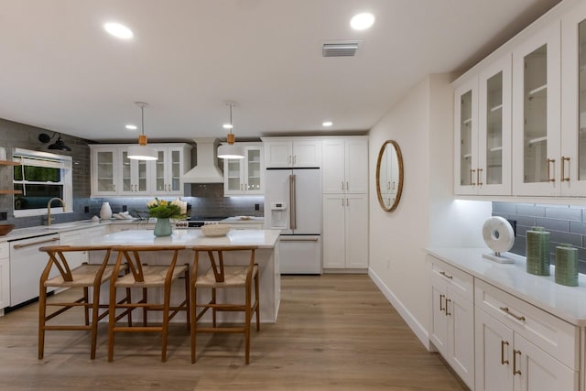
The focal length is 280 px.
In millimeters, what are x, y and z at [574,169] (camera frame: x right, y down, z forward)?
(1434, -131, 1414)

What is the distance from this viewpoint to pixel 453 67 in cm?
242

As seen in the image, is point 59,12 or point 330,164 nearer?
point 59,12

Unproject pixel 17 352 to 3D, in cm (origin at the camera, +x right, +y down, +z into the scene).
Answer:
(-248, 142, 250)

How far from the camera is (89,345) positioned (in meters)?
2.62

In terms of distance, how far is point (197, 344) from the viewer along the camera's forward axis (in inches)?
103

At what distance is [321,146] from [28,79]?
3.72m

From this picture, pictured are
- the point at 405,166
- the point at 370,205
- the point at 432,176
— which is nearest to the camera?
the point at 432,176

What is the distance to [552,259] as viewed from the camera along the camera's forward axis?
1.96m

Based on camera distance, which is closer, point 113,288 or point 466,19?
point 466,19

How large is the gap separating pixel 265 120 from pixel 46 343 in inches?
138

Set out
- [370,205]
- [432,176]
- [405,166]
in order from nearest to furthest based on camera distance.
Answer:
[432,176]
[405,166]
[370,205]

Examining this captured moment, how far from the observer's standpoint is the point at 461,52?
2.17 metres

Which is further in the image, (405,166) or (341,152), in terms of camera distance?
(341,152)

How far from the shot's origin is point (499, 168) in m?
1.97

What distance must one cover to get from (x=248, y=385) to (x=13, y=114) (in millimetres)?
4506

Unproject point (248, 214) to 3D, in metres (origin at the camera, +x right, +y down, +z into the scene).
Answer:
(-0.89, 0.39, 5.59)

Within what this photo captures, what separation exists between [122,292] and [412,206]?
327 cm

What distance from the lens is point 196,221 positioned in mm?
5031

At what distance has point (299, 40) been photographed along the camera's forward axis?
1.98 meters

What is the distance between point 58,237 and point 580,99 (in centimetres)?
547

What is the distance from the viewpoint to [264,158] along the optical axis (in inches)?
197

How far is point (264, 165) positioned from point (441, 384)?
3.87 meters
